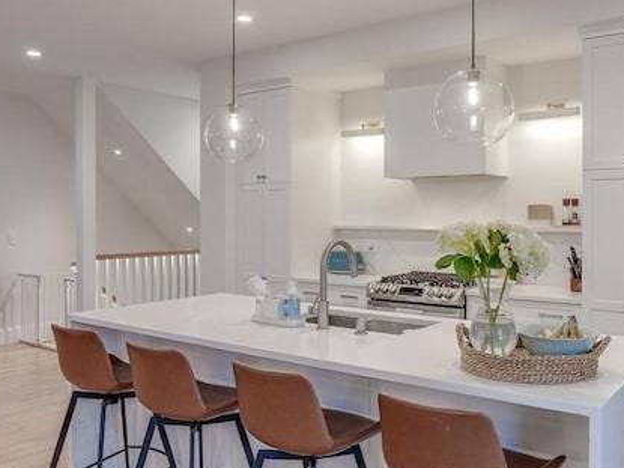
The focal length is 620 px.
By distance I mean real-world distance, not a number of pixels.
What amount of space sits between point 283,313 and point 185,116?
483cm

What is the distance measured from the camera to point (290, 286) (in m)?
2.89

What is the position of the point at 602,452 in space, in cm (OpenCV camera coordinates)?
(76, 57, 157)

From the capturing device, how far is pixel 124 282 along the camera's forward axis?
674 cm

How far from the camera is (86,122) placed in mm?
6152

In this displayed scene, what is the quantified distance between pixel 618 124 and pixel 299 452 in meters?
2.61

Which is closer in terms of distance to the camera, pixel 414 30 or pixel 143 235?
pixel 414 30

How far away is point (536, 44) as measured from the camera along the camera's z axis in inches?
154

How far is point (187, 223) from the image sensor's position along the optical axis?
805 centimetres

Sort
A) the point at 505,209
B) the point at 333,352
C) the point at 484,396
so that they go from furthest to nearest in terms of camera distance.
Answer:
1. the point at 505,209
2. the point at 333,352
3. the point at 484,396

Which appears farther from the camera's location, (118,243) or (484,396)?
(118,243)

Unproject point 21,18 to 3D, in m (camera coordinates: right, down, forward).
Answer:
(-1.97, -1.47, 4.41)

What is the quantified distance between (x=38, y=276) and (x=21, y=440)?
3.23 meters

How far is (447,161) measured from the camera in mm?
4457

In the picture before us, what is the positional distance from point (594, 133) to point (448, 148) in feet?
3.80

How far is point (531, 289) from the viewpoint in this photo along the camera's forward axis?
414cm

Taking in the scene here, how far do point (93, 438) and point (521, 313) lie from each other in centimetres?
261

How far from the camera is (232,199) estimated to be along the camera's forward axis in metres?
5.44

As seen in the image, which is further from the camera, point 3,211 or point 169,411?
point 3,211

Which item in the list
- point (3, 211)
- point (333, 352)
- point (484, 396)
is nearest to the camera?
point (484, 396)

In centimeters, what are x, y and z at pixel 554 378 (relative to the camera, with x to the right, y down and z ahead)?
(70, 42, 175)

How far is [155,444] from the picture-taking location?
328cm

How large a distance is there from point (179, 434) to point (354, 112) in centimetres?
327
